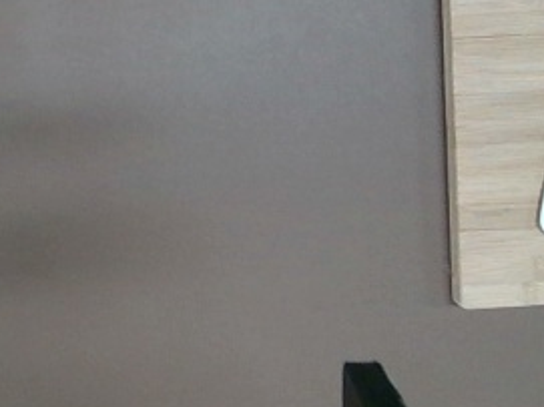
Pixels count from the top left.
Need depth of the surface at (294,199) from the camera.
54.8 cm.
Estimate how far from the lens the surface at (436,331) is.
It's about 58.0 cm away.
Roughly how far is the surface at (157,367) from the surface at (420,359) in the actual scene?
It comes to 18.4 cm.
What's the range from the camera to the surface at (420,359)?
It's roughly 58.2 cm from the lens.
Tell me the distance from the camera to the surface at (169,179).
Depth: 53.2 cm.
